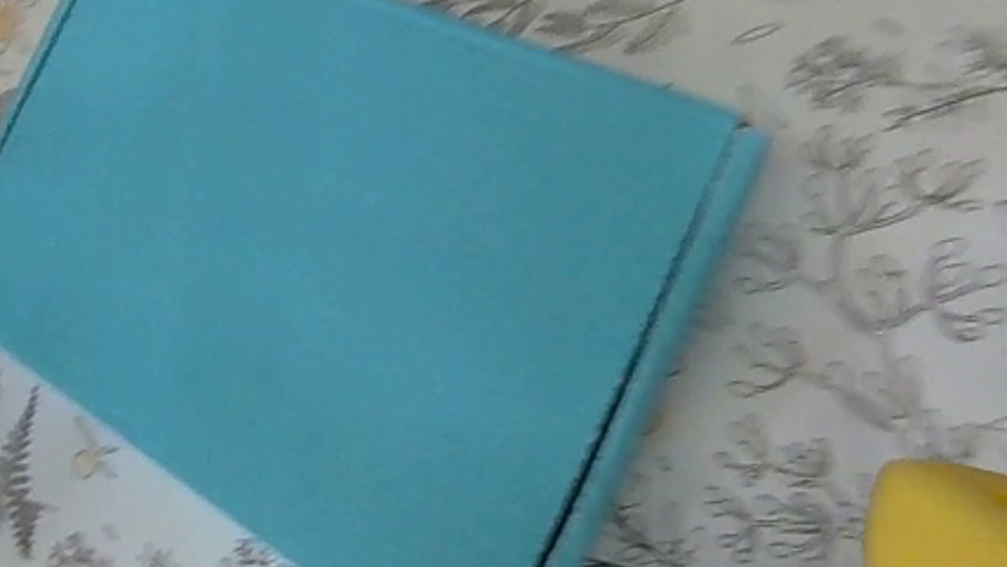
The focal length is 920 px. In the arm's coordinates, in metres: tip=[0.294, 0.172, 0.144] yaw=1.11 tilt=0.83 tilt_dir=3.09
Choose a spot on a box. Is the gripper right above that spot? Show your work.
Box: pixel (363, 255)
Going straight down, the gripper lands at: (620, 479)
Offset right in the picture ≈ -0.056 m
Offset up in the picture ≈ 0.052 m
Picture right, in the arm's axes = (cos(yaw), sin(yaw)) = (cos(1.11), sin(1.11)) = (0.445, 0.896)
Picture up, in the arm's axes = (-sin(yaw), cos(yaw)) = (-0.896, 0.445)
Move = offset right × picture right + offset up × picture up = -0.056 × (0.445, 0.896) + 0.052 × (-0.896, 0.445) = (-0.072, -0.027) m
New position = tip + move = (0.294, 0.172) + (-0.072, -0.027) = (0.222, 0.145) m
Length of the move = √((-0.072)² + (-0.027)²) = 0.077 m
Lined up (within 0.02 m)? 0.077 ≥ 0.02, so no
